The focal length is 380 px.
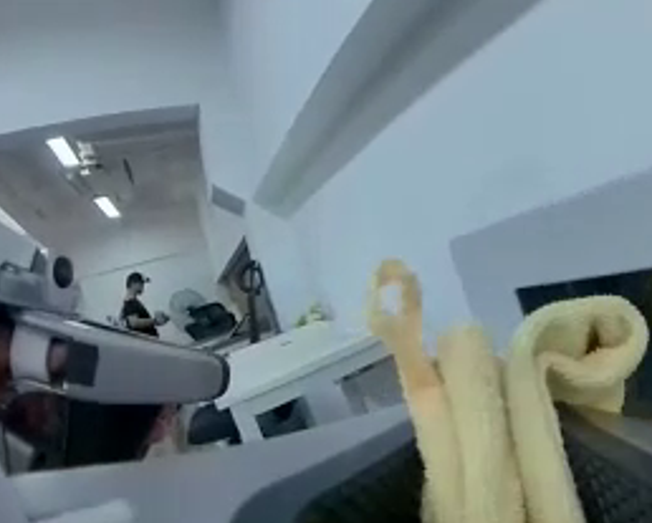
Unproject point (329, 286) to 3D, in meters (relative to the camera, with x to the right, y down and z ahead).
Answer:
(0.015, 0.116, 1.852)

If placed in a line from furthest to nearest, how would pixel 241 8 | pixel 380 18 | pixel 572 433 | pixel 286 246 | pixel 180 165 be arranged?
pixel 180 165 > pixel 286 246 > pixel 241 8 > pixel 380 18 > pixel 572 433

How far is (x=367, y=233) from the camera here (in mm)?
1325

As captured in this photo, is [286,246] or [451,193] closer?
[451,193]

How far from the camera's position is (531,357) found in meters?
0.085

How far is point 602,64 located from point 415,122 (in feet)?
1.722

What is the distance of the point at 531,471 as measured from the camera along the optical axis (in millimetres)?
74

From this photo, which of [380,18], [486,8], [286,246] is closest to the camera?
[486,8]

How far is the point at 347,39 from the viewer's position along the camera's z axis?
81.1 cm

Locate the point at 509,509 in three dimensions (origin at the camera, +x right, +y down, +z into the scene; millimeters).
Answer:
(36, 58, 73)

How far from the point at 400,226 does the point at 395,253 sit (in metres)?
0.110

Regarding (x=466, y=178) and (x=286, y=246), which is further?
(x=286, y=246)

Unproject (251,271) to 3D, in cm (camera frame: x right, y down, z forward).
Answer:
(-42.0, 5.8, 232.1)

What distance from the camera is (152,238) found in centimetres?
569.3

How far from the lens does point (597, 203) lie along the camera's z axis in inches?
4.81

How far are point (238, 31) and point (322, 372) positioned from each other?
1.626 meters

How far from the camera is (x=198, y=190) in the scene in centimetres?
584.1

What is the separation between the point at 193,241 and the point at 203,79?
3847mm

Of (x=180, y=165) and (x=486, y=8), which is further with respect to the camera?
(x=180, y=165)

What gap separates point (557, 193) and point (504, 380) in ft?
1.983

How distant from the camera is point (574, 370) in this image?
8.2 cm

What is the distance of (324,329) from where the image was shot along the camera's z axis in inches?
53.14

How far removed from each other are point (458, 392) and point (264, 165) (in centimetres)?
173.9
